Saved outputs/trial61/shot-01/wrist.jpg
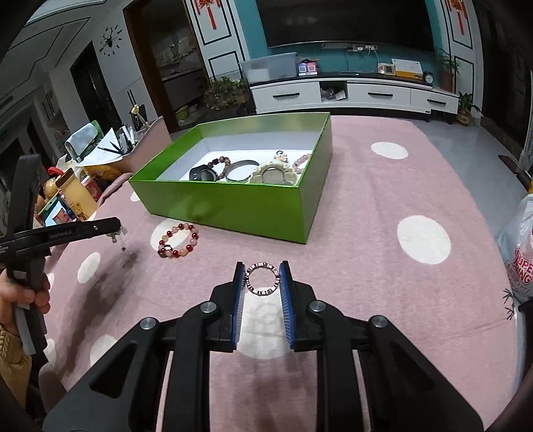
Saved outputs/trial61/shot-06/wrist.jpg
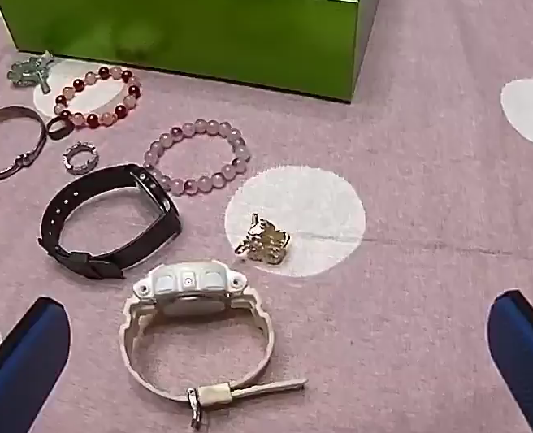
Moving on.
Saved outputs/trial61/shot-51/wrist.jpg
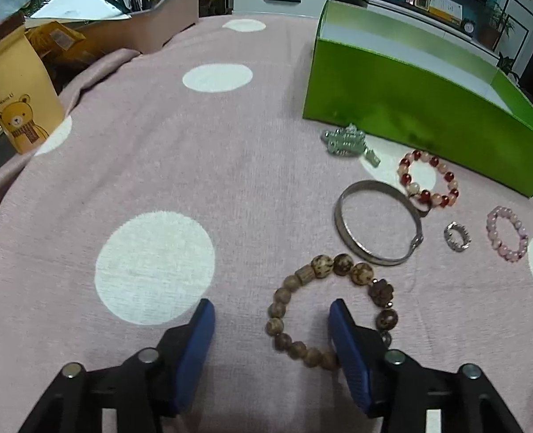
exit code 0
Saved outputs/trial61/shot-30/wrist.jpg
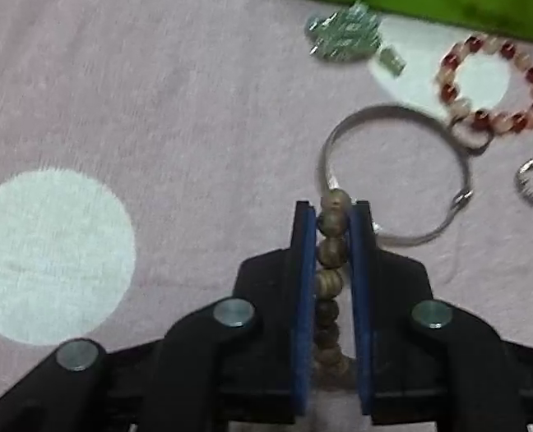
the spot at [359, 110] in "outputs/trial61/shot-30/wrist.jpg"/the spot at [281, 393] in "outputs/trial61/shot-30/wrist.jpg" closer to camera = The spot at [281, 393] in "outputs/trial61/shot-30/wrist.jpg".
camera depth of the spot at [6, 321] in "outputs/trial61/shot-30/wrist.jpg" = 16.3 cm.
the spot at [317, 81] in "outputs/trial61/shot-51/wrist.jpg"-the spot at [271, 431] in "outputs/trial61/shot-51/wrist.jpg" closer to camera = The spot at [271, 431] in "outputs/trial61/shot-51/wrist.jpg".
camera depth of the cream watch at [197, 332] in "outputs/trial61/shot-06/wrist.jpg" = 22.8 cm.
